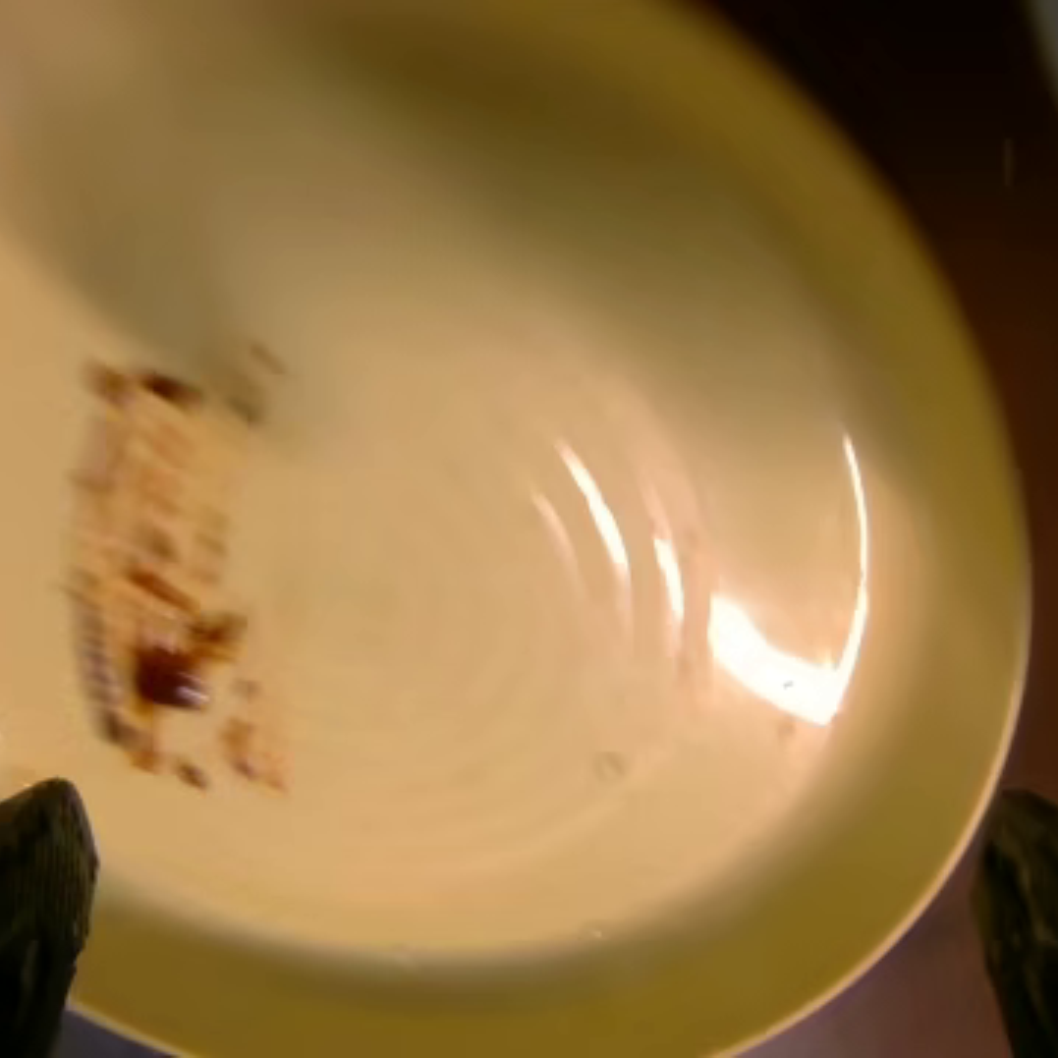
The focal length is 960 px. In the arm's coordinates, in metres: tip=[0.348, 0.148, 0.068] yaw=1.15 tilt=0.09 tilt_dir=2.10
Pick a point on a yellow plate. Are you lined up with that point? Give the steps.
Yellow plate: at (414, 529)
Going straight down, the gripper lands at: (503, 626)
Gap right in the picture: about -0.013 m
Gap up in the picture: about 0.016 m
Picture right, in the arm's axes = (cos(yaw), sin(yaw)) = (cos(1.15), sin(1.15)) = (0.408, 0.913)
Picture up, in the arm's axes = (-sin(yaw), cos(yaw)) = (-0.913, 0.408)
Move = gap right * picture right + gap up * picture up = -0.013 * (0.408, 0.913) + 0.016 * (-0.913, 0.408) = (-0.020, -0.005) m
Goal = tip + move = (0.348, 0.148) + (-0.020, -0.005) = (0.328, 0.143) m
Length of the move = sqrt((-0.020)^2 + (-0.005)^2) = 0.021 m
Lined up (within 0.02 m)? 0.021 >= 0.02, so no
